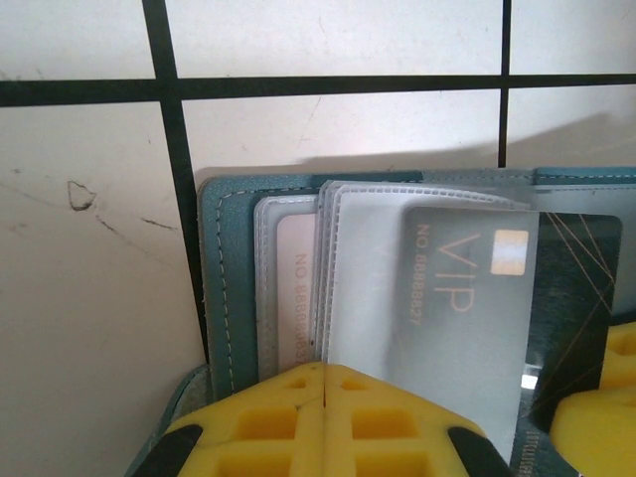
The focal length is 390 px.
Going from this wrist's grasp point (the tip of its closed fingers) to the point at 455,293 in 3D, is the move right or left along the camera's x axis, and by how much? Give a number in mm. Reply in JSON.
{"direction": "right", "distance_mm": 33}

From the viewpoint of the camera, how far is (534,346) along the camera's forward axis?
0.100 metres

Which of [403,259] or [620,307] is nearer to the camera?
[403,259]

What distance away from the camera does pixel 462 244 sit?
0.095m

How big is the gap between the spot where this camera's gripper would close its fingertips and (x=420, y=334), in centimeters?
2.7

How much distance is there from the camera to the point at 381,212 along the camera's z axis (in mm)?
89

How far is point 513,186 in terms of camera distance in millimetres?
110

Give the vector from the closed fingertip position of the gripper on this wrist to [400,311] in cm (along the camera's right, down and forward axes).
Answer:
(1.9, -1.7, 0.1)

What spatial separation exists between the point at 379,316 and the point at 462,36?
8.0 cm

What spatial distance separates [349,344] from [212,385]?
32mm

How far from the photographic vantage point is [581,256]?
0.097 metres

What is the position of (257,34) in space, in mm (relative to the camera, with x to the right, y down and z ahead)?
(-12, -42, 80)

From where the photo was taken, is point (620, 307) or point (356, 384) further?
point (620, 307)

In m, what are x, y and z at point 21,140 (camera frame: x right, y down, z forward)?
(-0.048, -0.016, 0.064)

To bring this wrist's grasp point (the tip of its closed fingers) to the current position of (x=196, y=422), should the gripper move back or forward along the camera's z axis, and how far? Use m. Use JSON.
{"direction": "back", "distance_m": 0.029}

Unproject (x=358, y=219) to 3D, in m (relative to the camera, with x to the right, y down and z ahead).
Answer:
(0.009, -0.005, 0.087)

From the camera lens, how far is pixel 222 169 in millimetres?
81

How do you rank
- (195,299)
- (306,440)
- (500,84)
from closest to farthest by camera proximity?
1. (306,440)
2. (195,299)
3. (500,84)

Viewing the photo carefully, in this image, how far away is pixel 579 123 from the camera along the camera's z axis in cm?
14.5

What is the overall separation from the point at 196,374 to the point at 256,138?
53 mm

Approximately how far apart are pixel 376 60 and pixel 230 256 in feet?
0.193

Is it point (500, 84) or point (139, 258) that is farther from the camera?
point (500, 84)

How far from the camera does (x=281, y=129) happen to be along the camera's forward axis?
0.086m

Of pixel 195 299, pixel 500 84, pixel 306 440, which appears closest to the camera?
pixel 306 440

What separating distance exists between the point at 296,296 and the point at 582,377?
78 mm

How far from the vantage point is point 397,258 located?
92 millimetres
